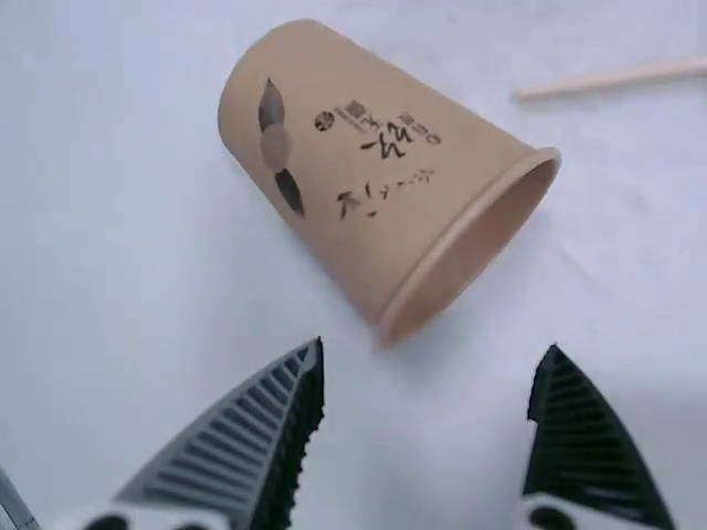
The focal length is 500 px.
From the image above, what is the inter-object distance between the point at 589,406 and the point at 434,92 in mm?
83

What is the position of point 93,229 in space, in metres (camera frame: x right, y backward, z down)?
(-0.142, -0.271, -0.020)

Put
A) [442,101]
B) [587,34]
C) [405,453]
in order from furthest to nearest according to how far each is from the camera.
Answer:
[405,453]
[587,34]
[442,101]

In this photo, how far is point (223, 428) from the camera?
0.095 m

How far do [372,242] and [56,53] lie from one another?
0.232 m

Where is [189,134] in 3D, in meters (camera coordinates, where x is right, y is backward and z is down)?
(-0.075, -0.226, -0.060)

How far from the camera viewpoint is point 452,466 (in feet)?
0.676

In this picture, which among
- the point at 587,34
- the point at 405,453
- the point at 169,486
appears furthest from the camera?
the point at 405,453

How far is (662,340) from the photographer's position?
0.525 ft

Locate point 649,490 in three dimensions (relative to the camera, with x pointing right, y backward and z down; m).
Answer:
(0.046, -0.078, 0.035)

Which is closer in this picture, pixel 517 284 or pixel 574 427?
pixel 574 427

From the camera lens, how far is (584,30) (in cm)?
15.0

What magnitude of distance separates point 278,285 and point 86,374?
167 mm

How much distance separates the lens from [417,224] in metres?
0.106

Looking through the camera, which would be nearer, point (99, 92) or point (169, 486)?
point (169, 486)

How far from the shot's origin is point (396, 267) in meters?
0.108

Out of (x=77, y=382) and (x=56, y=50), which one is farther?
(x=77, y=382)

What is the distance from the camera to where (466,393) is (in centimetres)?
19.5

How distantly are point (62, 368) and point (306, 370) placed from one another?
27.2 cm

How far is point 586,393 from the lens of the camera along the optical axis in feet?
0.333

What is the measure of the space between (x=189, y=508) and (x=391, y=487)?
0.162m

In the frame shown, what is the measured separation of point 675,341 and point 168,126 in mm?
219

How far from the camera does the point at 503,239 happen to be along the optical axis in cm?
16.0
